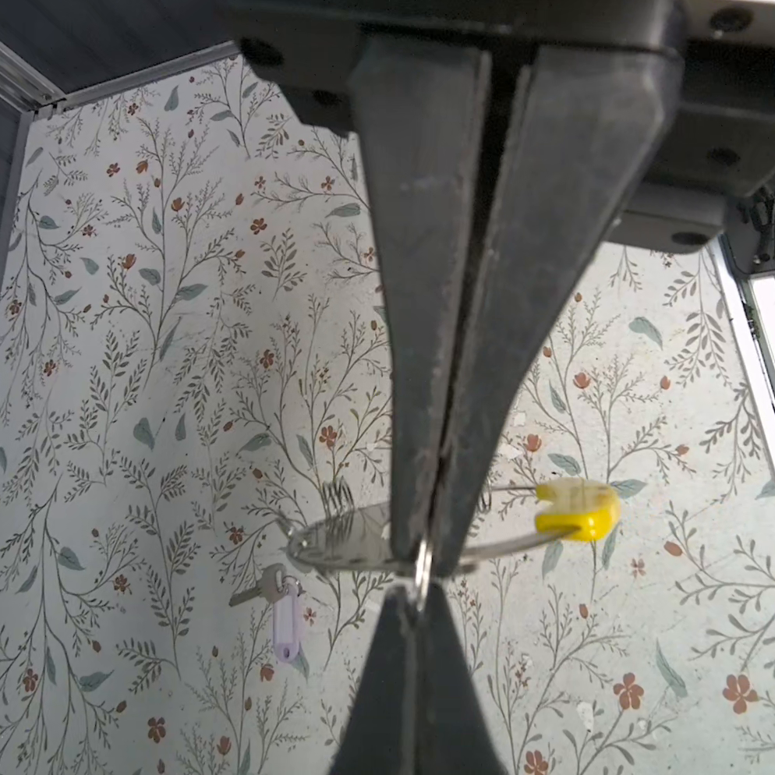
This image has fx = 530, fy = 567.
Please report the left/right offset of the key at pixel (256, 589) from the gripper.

With respect to the gripper tips, the lateral displacement of the key at pixel (256, 589) is 11.8 cm to the left.

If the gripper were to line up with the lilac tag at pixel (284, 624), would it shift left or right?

The lilac tag at pixel (284, 624) lies to the gripper's left.

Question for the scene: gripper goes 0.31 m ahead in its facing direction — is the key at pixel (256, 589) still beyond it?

No

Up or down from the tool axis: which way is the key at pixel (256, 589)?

For pointing at the key at pixel (256, 589), the required vertical shift in the gripper frame is down.

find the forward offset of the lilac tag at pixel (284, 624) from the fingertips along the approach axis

Looking down the gripper's axis, the fingertips are behind the lilac tag at pixel (284, 624) by 19.9 cm.

